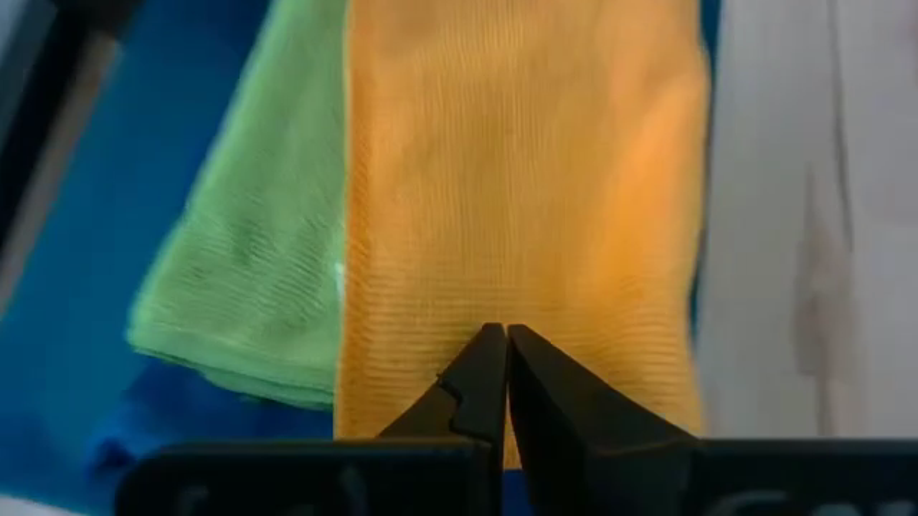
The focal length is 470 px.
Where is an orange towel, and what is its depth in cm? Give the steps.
Pixel: (531, 99)
Edge pixels: (350, 218), (700, 218)
Span in the image = 700 - 350 = 350 px
Actual span ≈ 8.8 cm
Depth = focal length · actual span / span in the image = 470 · 8.8 / 350 = 11.8 cm
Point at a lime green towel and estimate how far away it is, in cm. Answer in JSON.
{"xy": [237, 307], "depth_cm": 13.2}
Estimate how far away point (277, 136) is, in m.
0.148
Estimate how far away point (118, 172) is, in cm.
15.0
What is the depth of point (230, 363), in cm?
12.7
